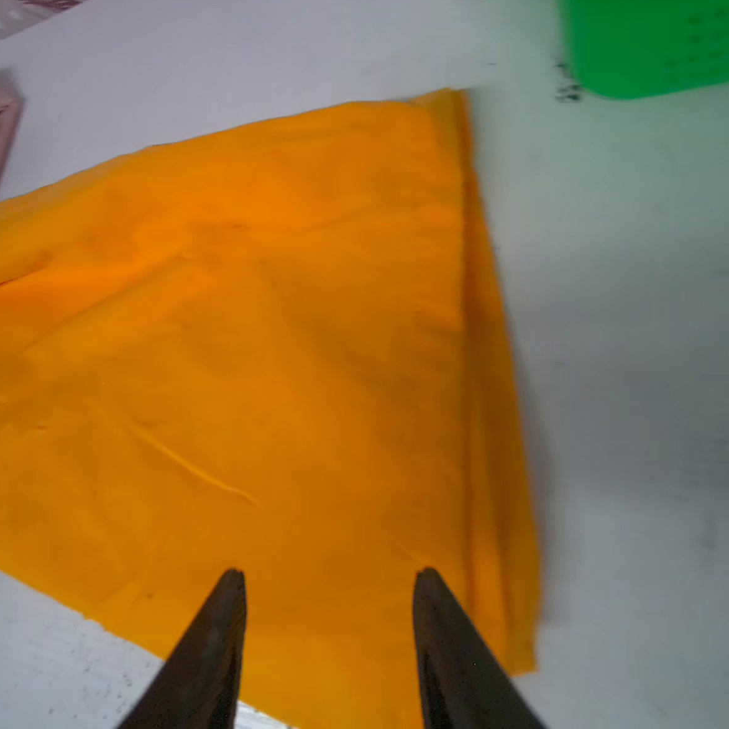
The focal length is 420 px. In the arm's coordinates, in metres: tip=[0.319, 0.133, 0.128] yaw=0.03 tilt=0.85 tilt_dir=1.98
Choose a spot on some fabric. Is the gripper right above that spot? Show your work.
Fabric: pixel (196, 347)
Going straight down, the gripper lands at: (410, 544)
Gap right in the image ≈ -0.113 m
Gap up in the image ≈ 0.092 m
Image right, in the arm's axes = (cos(yaw), sin(yaw)) = (cos(0.03), sin(0.03)) = (1.000, 0.030)
Image up, in the arm's axes = (-sin(yaw), cos(yaw)) = (-0.030, 1.000)
Move = gap right × image right + gap up × image up = -0.113 × (1.000, 0.030) + 0.092 × (-0.030, 1.000) = (-0.116, 0.089) m
New position = tip + move = (0.319, 0.133) + (-0.116, 0.089) = (0.203, 0.222) m
Distance to move = √((-0.116)² + 0.089²) = 0.146 m
Lined up (within 0.02 m)? 0.146 ≥ 0.02, so no
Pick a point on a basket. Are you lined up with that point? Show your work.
Basket: pixel (656, 38)
Going straight down, the gripper lands at: (410, 544)
Gap right in the image ≈ 0.113 m
Gap up in the image ≈ 0.179 m
Image right, in the arm's axes = (cos(yaw), sin(yaw)) = (cos(0.03), sin(0.03)) = (1.000, 0.030)
Image up, in the arm's axes = (-sin(yaw), cos(yaw)) = (-0.030, 1.000)
Move = gap right × image right + gap up × image up = 0.113 × (1.000, 0.030) + 0.179 × (-0.030, 1.000) = (0.108, 0.182) m
New position = tip + move = (0.319, 0.133) + (0.108, 0.182) = (0.427, 0.315) m
Distance to move = √(0.108² + 0.182²) = 0.212 m
Lined up (within 0.02 m)? 0.212 ≥ 0.02, so no
